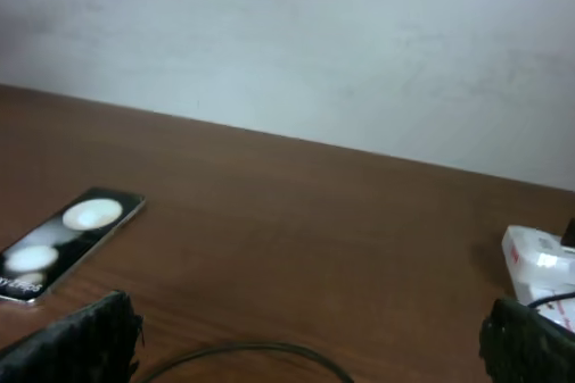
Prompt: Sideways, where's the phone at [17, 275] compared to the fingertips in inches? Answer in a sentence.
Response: The left/right displacement of the phone relative to the tool tip is 9.9 in to the left.

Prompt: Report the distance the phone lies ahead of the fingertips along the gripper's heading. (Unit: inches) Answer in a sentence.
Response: The forward distance from the fingertips along the gripper's axis to the phone is 6.8 in.

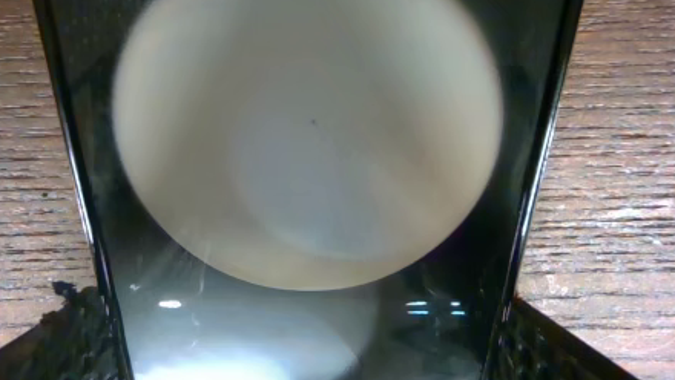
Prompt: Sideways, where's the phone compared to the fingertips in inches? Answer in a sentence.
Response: The left/right displacement of the phone relative to the tool tip is 0.4 in to the right.

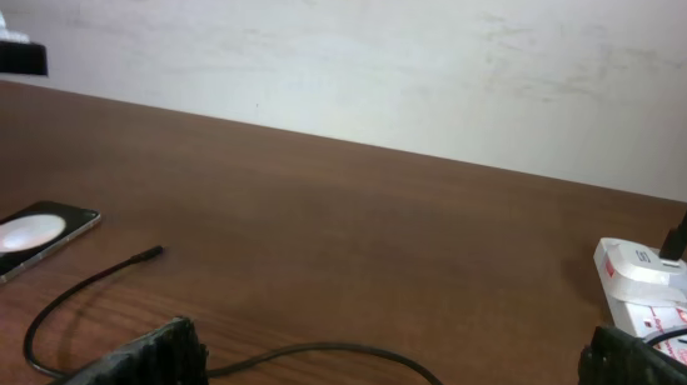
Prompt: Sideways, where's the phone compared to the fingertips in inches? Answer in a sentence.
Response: The left/right displacement of the phone relative to the tool tip is 12.9 in to the left.

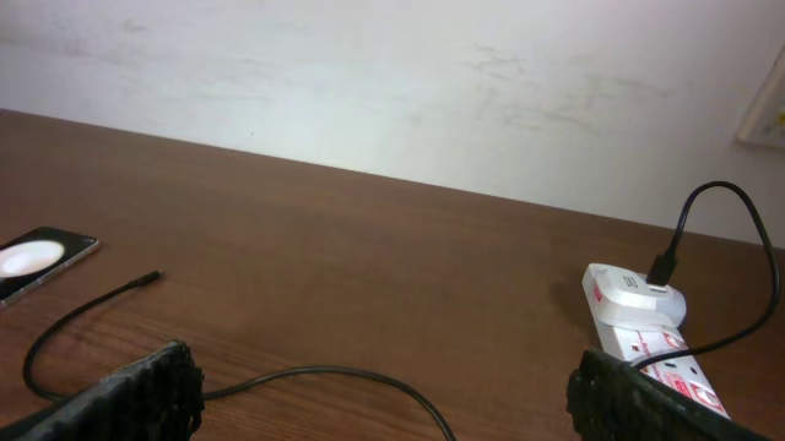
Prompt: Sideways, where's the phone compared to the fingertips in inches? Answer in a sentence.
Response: The left/right displacement of the phone relative to the tool tip is 12.9 in to the left.

